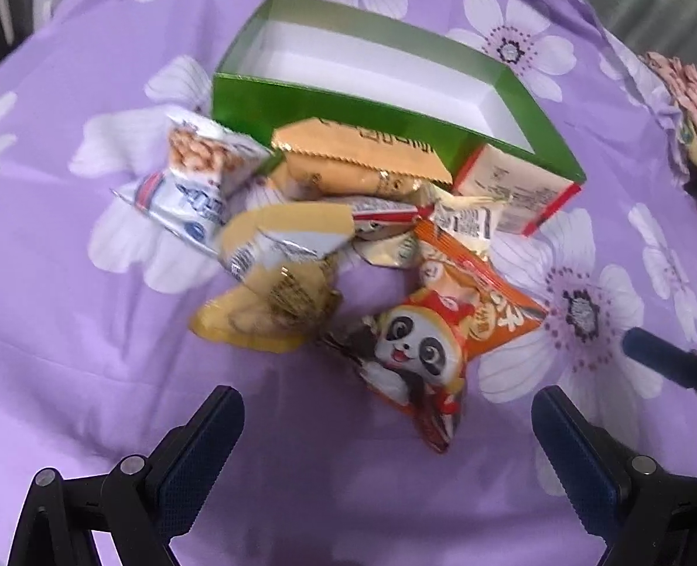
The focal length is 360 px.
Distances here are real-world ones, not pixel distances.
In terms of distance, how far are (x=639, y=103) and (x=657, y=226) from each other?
244 millimetres

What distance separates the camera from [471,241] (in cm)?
19.9

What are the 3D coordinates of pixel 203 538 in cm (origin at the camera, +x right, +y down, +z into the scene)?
(-6.1, 10.1, 10.9)

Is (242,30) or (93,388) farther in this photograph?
(242,30)

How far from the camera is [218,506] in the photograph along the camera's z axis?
119 mm

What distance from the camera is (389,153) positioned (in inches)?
6.16

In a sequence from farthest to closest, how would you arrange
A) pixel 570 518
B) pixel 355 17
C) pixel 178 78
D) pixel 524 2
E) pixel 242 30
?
1. pixel 524 2
2. pixel 355 17
3. pixel 178 78
4. pixel 242 30
5. pixel 570 518

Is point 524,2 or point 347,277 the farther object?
point 524,2

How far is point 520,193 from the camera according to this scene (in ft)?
0.72

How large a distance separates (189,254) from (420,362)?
12.9cm

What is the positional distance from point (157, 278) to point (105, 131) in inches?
5.22

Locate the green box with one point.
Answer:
[393,130]

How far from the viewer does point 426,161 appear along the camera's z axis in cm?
16.3

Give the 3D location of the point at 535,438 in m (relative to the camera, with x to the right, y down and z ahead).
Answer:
(0.105, 0.090, 0.174)

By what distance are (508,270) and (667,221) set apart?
1.908ft

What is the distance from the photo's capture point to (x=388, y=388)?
6.01 inches

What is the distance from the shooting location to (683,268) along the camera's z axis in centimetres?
42.5

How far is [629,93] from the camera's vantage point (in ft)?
1.47
